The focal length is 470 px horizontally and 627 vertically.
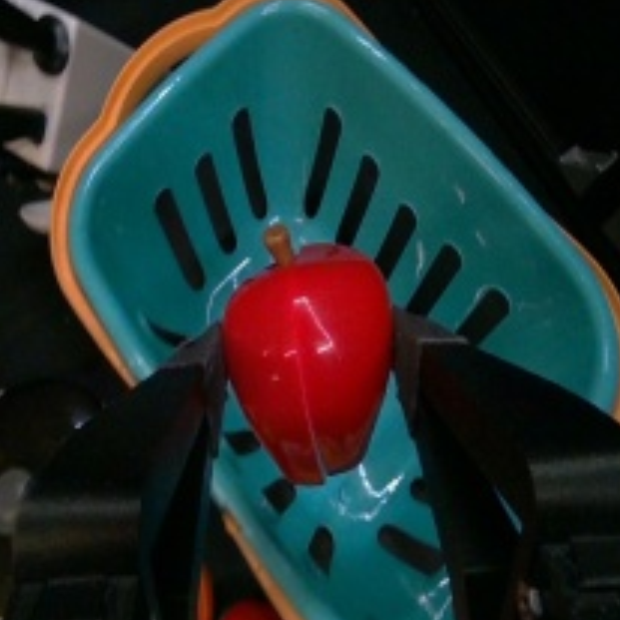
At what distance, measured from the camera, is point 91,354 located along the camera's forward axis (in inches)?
12.89

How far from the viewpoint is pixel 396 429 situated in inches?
12.78

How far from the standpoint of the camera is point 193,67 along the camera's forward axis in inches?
9.80

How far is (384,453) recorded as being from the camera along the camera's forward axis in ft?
1.05
